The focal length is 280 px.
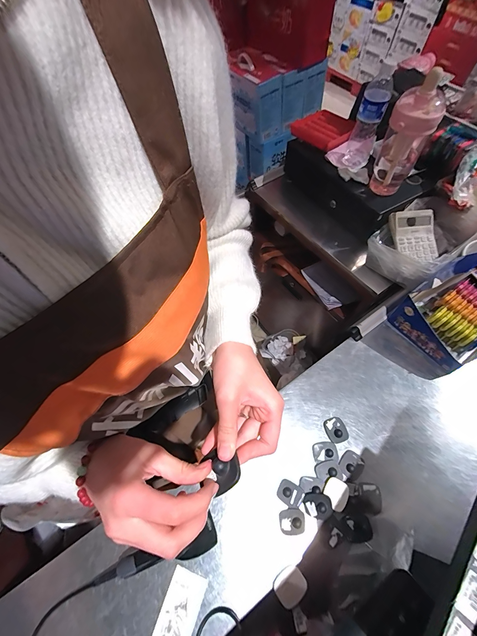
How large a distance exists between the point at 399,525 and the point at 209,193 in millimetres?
594

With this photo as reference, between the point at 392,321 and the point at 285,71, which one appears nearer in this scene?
the point at 392,321

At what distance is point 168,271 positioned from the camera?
212 mm

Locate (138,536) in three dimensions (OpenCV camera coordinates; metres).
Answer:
(-0.078, 0.170, 0.215)

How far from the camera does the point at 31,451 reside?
0.675 ft

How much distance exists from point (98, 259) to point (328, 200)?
824 millimetres

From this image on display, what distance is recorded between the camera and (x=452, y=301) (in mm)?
601

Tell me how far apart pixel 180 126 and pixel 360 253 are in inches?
29.36

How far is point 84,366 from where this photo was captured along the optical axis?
7.79 inches

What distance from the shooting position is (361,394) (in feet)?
1.948

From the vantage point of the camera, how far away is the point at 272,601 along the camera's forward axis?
0.435 meters

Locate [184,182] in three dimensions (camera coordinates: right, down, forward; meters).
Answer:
(-0.041, -0.104, 0.214)

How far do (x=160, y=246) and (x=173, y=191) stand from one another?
4.3 centimetres

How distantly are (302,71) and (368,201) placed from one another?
2.414 feet

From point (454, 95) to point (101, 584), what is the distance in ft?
5.444

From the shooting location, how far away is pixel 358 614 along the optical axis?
1.032 ft

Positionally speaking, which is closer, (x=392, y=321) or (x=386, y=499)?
(x=386, y=499)

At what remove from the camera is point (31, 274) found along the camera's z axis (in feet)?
0.520

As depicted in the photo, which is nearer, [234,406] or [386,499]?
[234,406]

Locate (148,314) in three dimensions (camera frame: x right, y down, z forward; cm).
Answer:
(-6.8, -0.2, 20.7)

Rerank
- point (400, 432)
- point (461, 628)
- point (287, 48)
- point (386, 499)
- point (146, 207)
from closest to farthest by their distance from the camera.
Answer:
point (146, 207)
point (461, 628)
point (386, 499)
point (400, 432)
point (287, 48)

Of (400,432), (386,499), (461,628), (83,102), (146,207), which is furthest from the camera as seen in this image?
(400,432)

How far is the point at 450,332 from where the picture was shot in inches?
22.94
